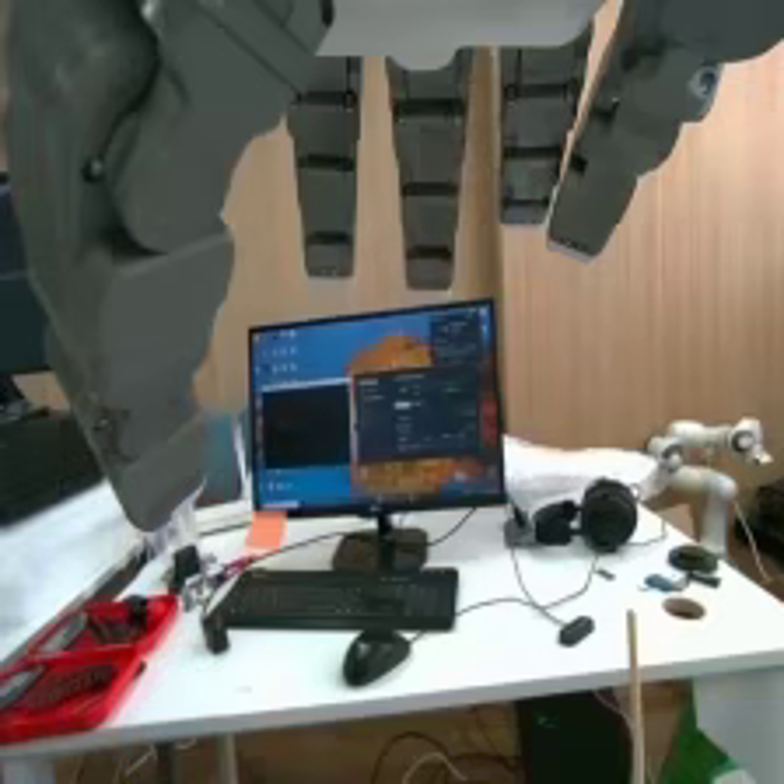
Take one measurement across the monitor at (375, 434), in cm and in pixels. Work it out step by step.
Physical size ≈ 53.0 cm
Opposite edges: (254, 441), (499, 427)
Size in the image = √((499 − 254)² + (441 − 427)²) = 245 px
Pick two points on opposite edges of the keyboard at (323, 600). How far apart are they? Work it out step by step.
Physical size ≈ 42.5 cm
Opposite edges: (225, 600), (453, 600)
Size in the image = 453 − 225 = 228 px
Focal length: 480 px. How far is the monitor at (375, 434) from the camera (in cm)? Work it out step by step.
Depth = focal length × physical size / size in the image = 480 × 53.0 / 245 = 103.8 cm
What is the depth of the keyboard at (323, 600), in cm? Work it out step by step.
Depth = focal length × physical size / size in the image = 480 × 42.5 / 228 = 89.5 cm
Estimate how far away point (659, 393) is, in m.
2.54
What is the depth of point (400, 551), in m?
1.02
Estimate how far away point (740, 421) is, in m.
2.58
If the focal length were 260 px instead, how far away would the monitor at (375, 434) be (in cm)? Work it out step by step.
Depth = focal length × physical size / size in the image = 260 × 53.0 / 245 = 56.2 cm
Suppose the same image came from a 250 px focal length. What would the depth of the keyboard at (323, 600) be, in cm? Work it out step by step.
Depth = focal length × physical size / size in the image = 250 × 42.5 / 228 = 46.6 cm
